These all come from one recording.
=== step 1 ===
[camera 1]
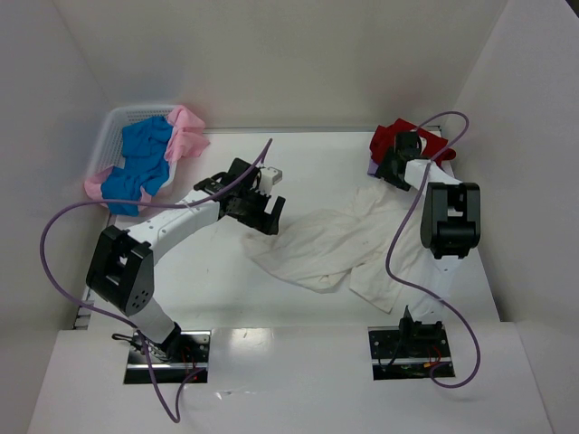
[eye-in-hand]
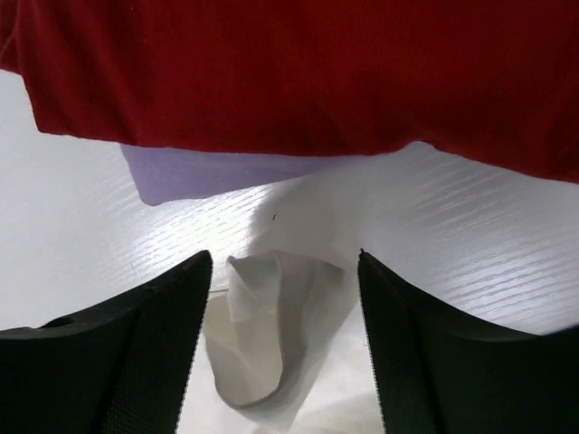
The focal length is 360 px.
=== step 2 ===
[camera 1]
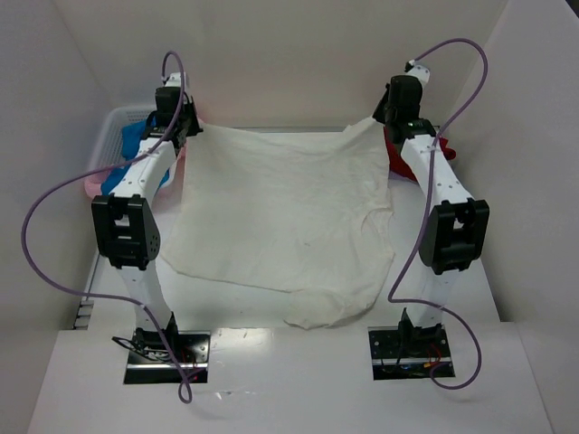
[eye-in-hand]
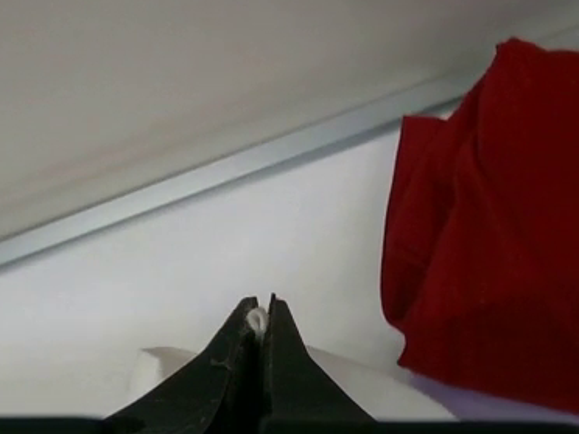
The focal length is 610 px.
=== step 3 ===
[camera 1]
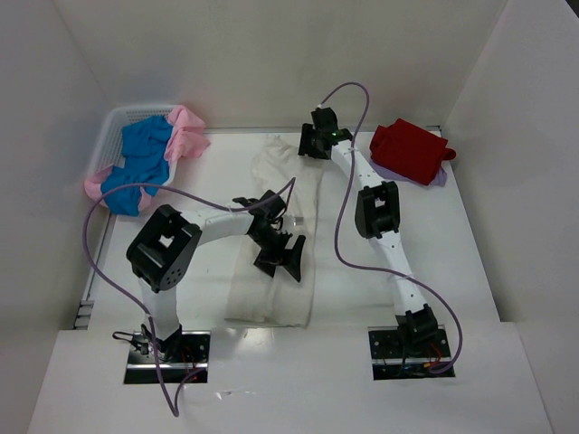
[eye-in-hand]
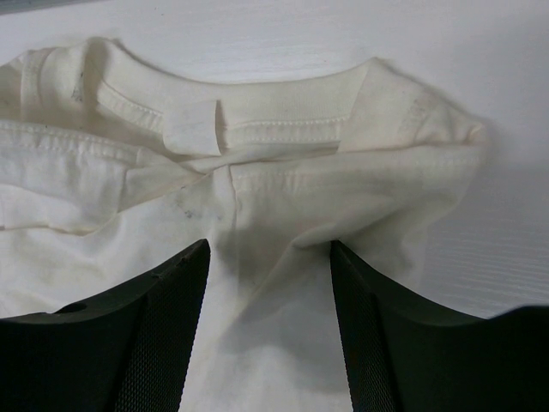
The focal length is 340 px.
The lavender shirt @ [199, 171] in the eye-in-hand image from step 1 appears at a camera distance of 15 cm.
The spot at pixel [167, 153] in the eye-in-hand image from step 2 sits 46 cm from the camera.
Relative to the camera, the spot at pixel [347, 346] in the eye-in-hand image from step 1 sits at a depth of 18 cm.
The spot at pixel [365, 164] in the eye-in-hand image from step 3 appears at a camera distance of 13 cm.
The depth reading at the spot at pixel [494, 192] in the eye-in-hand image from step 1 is 16 cm.
